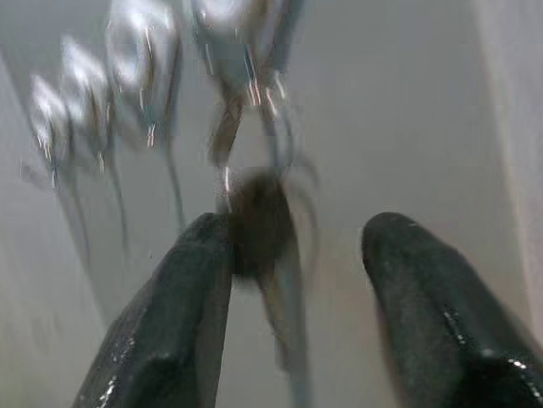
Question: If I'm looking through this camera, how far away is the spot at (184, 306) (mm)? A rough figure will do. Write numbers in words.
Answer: sixty-three millimetres

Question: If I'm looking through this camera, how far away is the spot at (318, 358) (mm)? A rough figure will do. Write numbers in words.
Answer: one hundred twenty-four millimetres

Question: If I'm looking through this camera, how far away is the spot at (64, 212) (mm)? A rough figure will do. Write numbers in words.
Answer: two hundred fifty-eight millimetres

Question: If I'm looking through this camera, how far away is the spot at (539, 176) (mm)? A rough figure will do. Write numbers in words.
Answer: eighty-one millimetres

